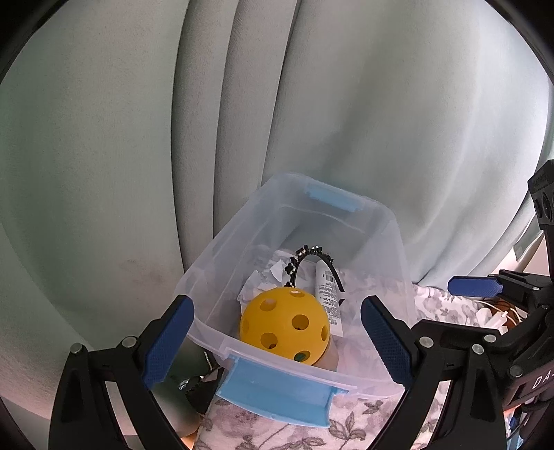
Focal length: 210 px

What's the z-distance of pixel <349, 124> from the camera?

281 millimetres.

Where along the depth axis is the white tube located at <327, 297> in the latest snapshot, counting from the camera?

362 millimetres.

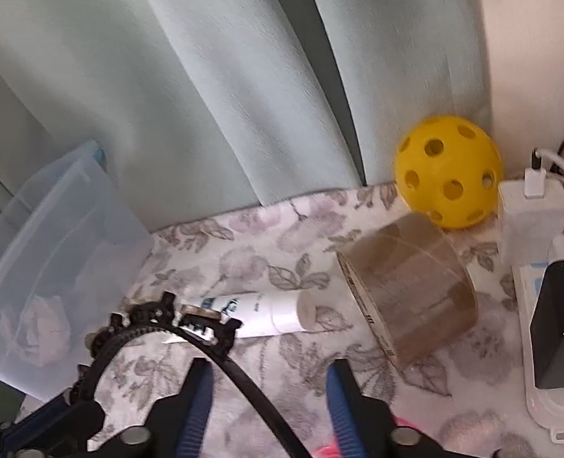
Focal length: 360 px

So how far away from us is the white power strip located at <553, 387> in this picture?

136 millimetres.

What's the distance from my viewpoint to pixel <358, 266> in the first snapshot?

407 millimetres.

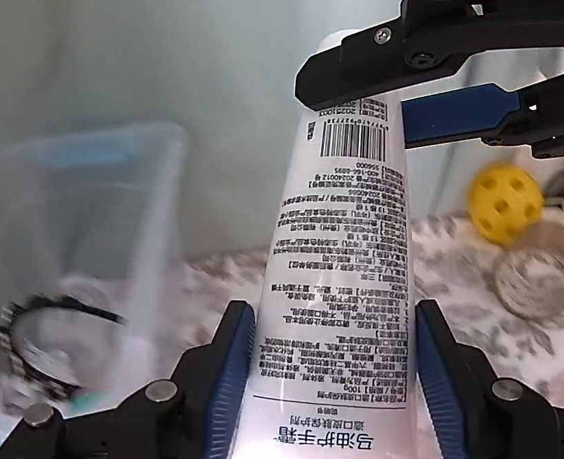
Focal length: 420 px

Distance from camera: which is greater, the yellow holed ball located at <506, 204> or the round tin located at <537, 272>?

The yellow holed ball.

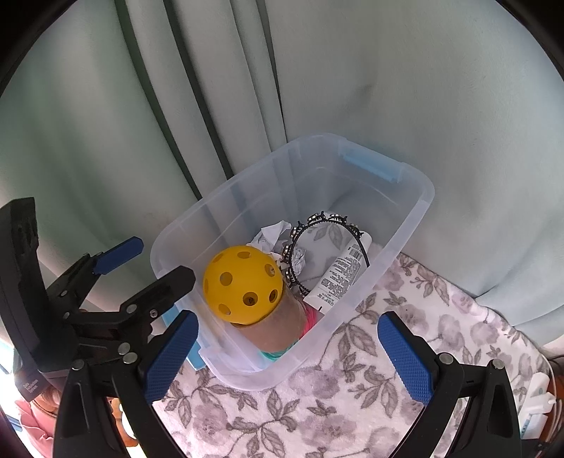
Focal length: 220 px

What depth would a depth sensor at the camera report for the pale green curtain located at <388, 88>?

191 millimetres.

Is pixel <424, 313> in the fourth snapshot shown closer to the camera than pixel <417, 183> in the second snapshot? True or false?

False.

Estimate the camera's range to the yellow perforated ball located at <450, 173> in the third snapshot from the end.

230 millimetres.

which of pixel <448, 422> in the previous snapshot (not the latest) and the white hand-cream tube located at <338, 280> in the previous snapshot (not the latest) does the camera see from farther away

The white hand-cream tube located at <338, 280> in the previous snapshot (not the latest).

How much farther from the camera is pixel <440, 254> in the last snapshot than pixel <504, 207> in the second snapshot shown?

168 millimetres.

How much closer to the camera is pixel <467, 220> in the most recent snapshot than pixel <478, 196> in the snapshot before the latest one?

183 millimetres.

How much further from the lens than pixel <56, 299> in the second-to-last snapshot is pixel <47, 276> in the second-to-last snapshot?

66 millimetres.

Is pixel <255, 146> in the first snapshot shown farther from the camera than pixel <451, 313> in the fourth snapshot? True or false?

False.

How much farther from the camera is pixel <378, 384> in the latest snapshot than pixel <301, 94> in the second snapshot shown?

88 millimetres.

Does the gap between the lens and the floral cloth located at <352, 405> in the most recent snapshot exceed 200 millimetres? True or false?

True.

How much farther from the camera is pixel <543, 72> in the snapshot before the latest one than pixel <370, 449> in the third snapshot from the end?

297 millimetres.

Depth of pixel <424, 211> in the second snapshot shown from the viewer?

256 millimetres.

